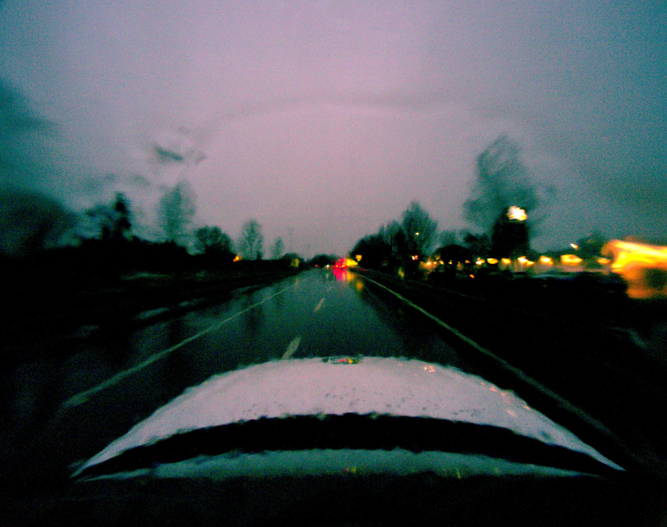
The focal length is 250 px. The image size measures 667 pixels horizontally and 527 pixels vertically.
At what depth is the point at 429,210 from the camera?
22.0 meters

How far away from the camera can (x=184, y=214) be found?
16308 mm

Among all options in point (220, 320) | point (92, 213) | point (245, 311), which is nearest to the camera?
point (220, 320)

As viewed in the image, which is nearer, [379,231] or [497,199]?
[497,199]

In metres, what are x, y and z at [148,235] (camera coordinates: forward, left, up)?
(15.20, 11.58, 1.57)

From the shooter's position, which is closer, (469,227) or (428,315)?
(428,315)

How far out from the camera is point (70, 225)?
32824 mm

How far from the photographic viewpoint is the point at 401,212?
2268cm

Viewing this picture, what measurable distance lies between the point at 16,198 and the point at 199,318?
22.6 metres

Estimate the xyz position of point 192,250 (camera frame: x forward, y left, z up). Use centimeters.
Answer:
(1664, 975, 76)

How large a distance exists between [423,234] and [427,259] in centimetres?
229

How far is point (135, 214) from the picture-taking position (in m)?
34.3

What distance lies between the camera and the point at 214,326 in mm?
6237

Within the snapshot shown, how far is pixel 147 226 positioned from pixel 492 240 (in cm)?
1870

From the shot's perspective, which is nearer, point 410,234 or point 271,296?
point 271,296

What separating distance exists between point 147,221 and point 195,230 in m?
2.57

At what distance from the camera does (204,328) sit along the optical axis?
19.3ft

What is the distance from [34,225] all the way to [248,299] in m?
20.3

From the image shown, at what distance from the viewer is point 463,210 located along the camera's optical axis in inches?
416

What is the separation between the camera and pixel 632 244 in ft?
85.6

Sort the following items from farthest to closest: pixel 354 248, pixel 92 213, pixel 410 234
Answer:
pixel 354 248, pixel 92 213, pixel 410 234

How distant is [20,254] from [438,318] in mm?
32674

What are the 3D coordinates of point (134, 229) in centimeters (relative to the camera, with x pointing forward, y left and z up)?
(3469, 2825, 452)
